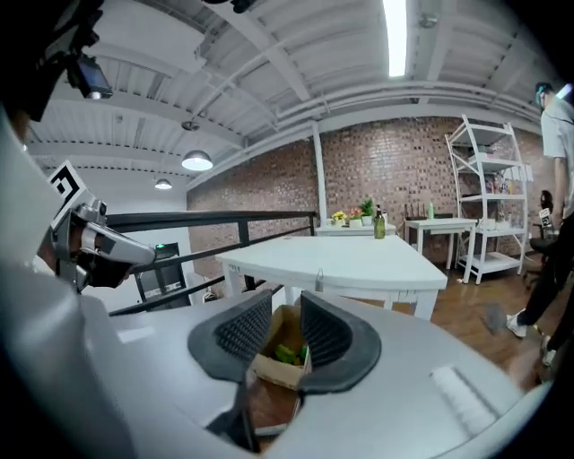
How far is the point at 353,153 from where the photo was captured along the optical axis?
1.747 m

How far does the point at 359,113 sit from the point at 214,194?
146.22 inches

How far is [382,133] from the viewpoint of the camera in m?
1.495

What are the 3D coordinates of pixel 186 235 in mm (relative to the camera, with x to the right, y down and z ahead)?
(-3922, 341, 4512)

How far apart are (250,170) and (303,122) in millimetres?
1417

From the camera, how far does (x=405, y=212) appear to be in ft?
4.847

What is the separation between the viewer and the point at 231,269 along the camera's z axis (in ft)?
1.841

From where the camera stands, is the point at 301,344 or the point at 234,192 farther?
the point at 234,192

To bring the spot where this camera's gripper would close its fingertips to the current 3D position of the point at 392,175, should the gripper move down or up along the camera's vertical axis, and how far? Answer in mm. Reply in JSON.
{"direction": "up", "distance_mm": 758}

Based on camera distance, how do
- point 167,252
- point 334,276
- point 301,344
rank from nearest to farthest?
point 334,276
point 301,344
point 167,252

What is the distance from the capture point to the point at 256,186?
2664 millimetres

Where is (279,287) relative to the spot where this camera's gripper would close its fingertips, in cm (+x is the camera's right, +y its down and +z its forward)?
(-8.4, 53.2, 113.0)

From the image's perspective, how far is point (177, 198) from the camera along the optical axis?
159.98 inches

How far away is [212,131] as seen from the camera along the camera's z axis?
6.317ft

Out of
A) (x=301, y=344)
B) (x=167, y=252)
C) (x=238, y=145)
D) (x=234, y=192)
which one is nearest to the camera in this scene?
(x=301, y=344)

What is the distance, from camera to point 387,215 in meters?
1.245

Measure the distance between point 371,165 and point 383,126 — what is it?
648 millimetres

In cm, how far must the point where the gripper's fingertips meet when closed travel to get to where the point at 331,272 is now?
24.3

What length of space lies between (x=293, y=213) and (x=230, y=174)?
2.372 metres

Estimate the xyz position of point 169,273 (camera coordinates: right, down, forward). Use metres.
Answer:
(-4.477, 1.788, 3.994)

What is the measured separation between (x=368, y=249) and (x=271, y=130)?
2.895 meters

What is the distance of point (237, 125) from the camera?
218.8cm

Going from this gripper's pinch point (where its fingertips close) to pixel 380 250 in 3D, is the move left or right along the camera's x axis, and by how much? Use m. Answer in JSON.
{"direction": "right", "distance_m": 0.340}

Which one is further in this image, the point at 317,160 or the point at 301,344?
the point at 317,160

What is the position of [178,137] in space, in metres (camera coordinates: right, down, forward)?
(-2.251, -1.826, 2.025)

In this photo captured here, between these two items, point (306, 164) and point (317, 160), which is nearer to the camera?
point (317, 160)

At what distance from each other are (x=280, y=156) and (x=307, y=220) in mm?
1278
